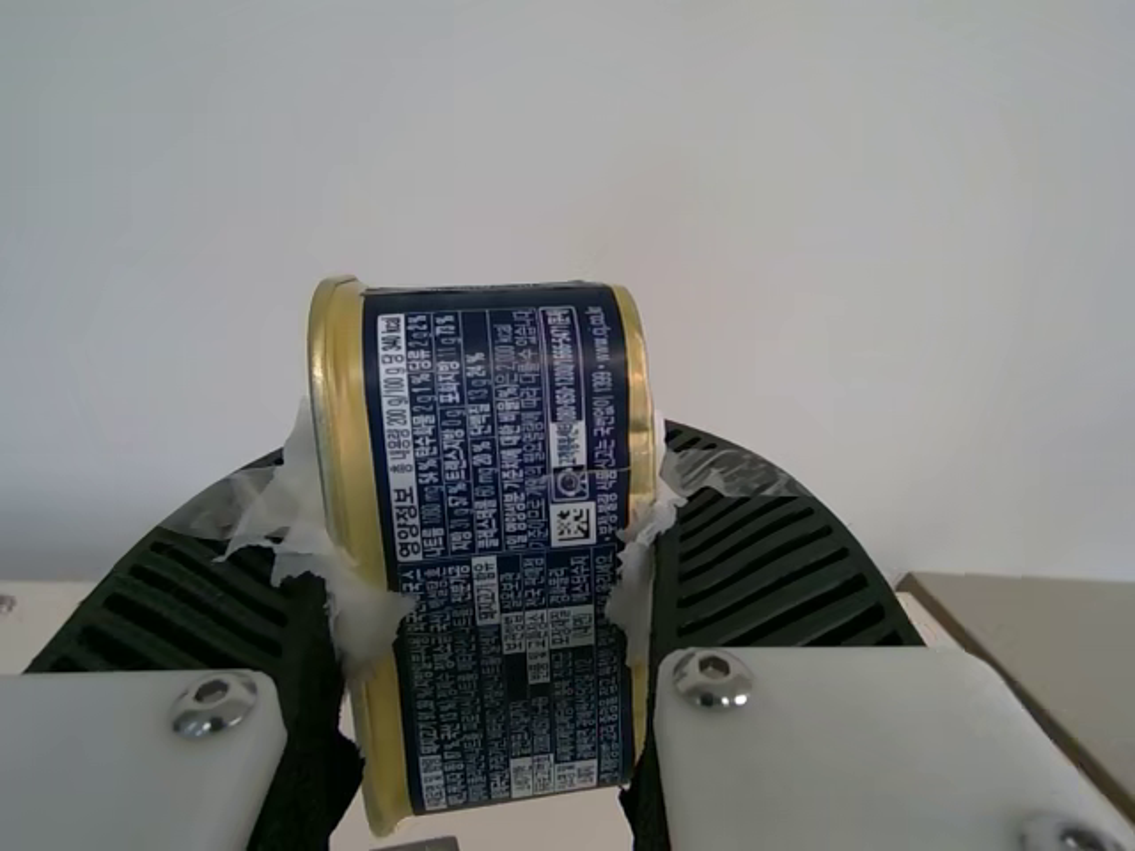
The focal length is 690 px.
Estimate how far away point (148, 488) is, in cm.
46.9
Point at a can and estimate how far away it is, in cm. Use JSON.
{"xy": [483, 415], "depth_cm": 9.6}
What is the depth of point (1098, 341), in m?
0.669
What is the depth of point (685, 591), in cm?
8.7
